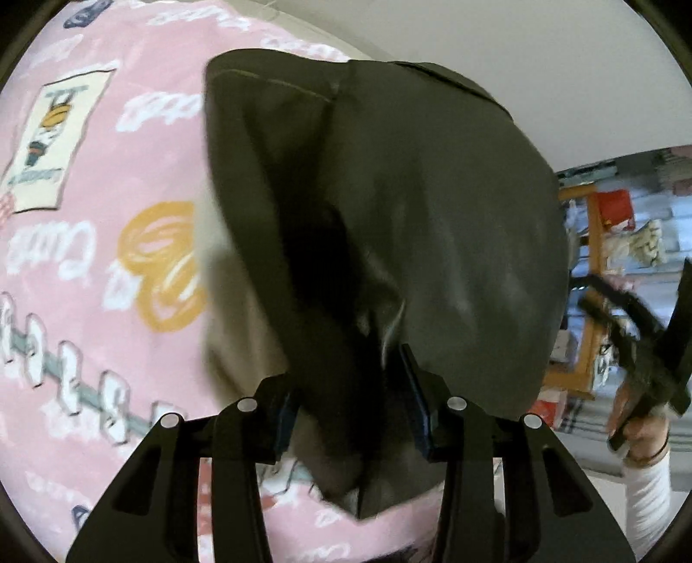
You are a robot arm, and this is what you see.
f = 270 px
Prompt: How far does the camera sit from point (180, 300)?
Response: about 8.4 in

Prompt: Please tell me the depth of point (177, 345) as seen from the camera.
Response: about 8.4 in

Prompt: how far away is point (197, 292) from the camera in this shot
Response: about 8.7 in

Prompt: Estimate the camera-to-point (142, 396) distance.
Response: about 7.5 in

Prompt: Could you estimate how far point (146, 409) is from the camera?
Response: about 7.5 in

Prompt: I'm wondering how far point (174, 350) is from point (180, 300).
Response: about 1.9 in

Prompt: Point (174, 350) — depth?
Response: about 8.3 in

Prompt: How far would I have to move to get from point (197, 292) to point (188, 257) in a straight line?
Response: about 1.4 in

